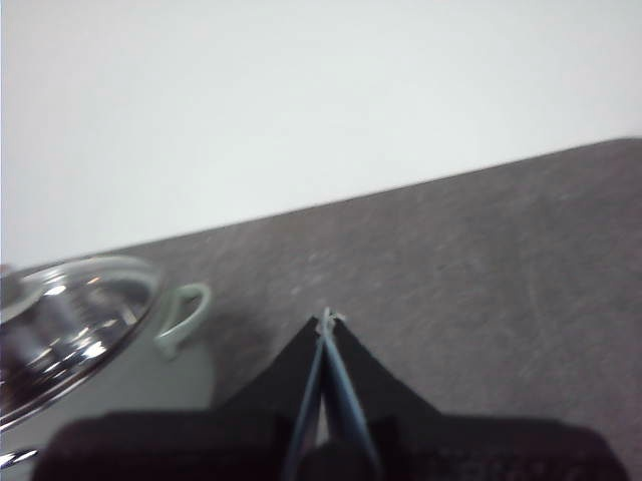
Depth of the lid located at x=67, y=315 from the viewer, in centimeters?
44.8 centimeters
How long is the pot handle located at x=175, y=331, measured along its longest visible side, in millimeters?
72 millimeters
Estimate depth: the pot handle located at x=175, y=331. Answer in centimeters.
35.0 centimeters
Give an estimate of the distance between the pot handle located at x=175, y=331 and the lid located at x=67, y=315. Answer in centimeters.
17.0 centimeters
